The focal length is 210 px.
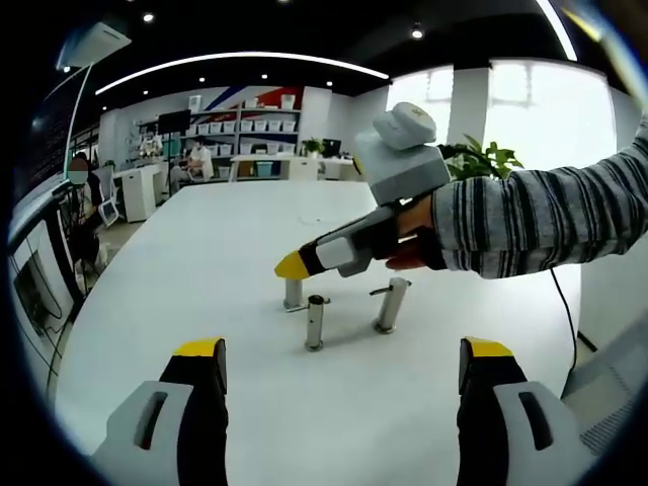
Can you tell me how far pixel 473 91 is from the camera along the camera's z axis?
1902 mm

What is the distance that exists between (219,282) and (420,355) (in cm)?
26.8

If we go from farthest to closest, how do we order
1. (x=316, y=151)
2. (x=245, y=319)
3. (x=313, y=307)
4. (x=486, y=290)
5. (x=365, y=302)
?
1. (x=316, y=151)
2. (x=486, y=290)
3. (x=365, y=302)
4. (x=245, y=319)
5. (x=313, y=307)

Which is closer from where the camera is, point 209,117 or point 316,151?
point 316,151

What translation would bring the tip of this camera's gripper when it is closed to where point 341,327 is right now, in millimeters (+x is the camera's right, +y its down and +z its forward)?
(1, 29, 110)

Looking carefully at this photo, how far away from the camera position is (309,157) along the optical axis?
2.919 meters

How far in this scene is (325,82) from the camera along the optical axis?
444.8 cm

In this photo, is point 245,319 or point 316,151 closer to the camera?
point 245,319

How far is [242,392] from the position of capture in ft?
0.447

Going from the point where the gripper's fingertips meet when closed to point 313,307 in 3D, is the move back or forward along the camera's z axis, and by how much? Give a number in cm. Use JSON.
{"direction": "forward", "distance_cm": 5.2}

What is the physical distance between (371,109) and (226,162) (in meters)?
3.641

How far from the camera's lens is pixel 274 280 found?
0.287 m

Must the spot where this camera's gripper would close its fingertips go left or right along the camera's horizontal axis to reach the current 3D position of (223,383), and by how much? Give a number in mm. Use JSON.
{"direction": "left", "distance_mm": 58}

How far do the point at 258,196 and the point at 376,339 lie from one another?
625 mm

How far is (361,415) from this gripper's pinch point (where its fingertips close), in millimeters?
80

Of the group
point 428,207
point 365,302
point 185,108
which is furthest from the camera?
point 185,108

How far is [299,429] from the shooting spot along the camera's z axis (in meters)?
0.117

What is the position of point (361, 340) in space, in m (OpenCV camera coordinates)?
(0.025, 0.098, 0.210)

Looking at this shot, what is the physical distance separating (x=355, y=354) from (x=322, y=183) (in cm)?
92.2

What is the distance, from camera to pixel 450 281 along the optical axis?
33.1cm

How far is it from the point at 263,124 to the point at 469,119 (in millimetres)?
4192

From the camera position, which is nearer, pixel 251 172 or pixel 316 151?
pixel 316 151

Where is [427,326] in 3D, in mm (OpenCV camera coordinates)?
(110, 96, 234)

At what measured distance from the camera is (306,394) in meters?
0.148

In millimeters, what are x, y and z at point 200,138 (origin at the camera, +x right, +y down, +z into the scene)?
(-3200, -2562, 3787)

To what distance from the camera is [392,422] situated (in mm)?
127

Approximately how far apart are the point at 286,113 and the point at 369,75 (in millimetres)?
2230
